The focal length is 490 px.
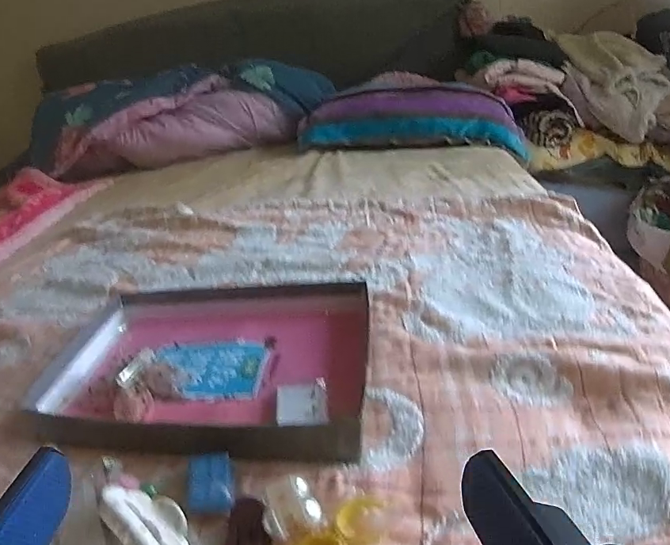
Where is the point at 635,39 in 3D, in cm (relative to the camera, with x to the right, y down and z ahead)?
(128.3, -98.9, 157.3)

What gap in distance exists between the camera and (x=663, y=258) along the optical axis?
4.054ft

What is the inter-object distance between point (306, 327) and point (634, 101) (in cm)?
154.0

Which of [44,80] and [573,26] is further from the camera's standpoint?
[44,80]

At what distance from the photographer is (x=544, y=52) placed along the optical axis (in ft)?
5.352

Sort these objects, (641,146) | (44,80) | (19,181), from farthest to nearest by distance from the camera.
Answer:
(44,80)
(641,146)
(19,181)

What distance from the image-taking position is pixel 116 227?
2.820 ft

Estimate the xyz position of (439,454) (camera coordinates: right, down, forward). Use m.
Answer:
(0.080, 0.131, 0.336)

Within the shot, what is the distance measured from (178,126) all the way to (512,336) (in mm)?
1251

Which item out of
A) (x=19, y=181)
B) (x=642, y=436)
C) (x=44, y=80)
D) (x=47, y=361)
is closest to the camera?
(x=642, y=436)

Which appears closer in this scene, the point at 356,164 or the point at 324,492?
the point at 324,492

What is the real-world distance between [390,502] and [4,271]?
837 millimetres

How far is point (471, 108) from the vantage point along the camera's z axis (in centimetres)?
126.9

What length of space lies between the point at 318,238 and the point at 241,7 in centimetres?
178.4

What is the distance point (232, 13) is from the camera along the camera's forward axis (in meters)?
1.992

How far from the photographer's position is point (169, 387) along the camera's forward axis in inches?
16.18

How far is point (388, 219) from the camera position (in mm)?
806

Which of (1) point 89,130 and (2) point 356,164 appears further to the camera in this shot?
(1) point 89,130

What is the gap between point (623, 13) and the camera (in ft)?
5.575

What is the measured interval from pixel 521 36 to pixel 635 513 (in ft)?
6.447

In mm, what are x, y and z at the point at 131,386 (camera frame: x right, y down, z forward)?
(-179, 100, 396)

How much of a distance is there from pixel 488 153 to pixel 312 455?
105.4 centimetres

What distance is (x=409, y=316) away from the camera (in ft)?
1.686
